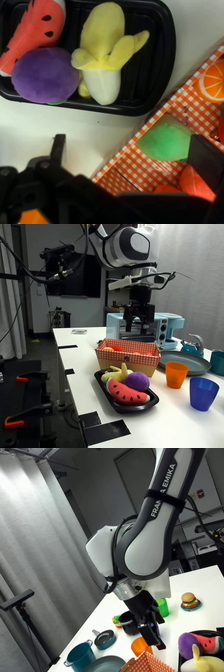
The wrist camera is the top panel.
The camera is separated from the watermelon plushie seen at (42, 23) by 11 inches.
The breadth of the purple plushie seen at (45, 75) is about 3 inches.
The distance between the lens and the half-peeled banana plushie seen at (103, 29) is 11 inches.
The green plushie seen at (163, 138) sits 11 inches from the camera.
